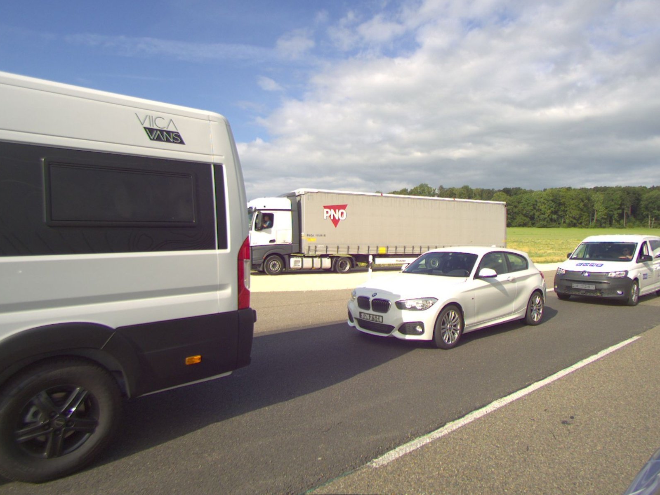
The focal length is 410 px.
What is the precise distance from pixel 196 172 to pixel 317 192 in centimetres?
1725

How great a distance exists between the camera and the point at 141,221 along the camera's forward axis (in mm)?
2924

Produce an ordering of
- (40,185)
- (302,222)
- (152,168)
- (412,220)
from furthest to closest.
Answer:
(412,220), (302,222), (40,185), (152,168)

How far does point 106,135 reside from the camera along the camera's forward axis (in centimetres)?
285

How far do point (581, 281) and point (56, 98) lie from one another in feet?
36.3

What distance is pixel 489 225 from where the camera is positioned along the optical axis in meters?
24.8

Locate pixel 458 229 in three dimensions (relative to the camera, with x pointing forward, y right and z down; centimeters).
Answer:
(2379, 755, -99)

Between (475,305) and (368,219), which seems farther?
(368,219)

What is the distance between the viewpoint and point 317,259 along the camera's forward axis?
804 inches

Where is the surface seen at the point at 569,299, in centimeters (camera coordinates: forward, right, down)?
(1071, 642, 133)

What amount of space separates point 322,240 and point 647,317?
14250 millimetres

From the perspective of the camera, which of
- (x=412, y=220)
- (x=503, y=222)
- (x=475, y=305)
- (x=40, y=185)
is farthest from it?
(x=503, y=222)

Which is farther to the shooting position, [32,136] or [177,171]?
[177,171]

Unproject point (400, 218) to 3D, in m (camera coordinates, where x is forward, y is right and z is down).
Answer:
(22.25, 3.87, -1.51)

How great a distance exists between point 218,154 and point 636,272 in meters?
10.6

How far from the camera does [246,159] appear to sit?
11.5 ft

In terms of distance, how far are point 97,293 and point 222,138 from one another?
1.45 m

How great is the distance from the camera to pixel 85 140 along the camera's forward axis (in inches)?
109

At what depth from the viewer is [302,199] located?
20167 mm

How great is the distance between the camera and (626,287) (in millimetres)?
9495

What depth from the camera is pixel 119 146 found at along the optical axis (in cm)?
290

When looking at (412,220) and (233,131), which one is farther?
(412,220)

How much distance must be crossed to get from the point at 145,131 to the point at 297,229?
17.0 metres
